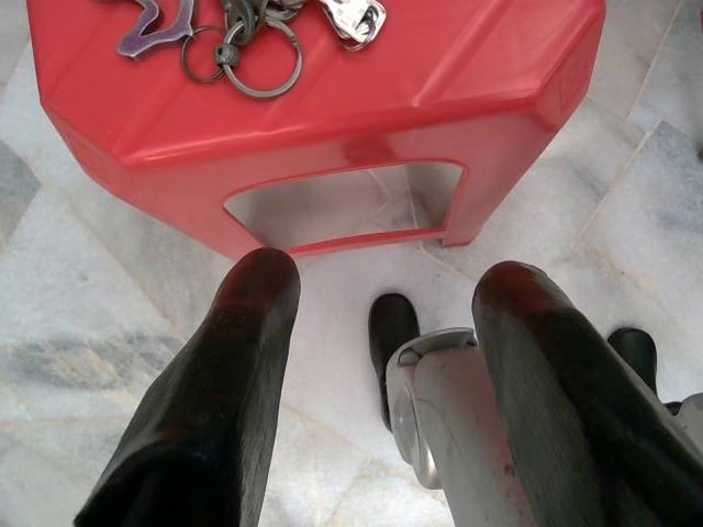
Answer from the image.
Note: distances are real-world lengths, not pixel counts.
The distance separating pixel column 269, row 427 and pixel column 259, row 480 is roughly 1 cm.
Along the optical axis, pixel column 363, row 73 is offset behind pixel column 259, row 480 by 13 cm.
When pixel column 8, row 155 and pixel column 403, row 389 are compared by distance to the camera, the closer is pixel column 403, row 389.
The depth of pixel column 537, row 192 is 64 cm.
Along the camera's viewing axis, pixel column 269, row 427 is 8 cm out.
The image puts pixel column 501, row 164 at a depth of 29 cm.
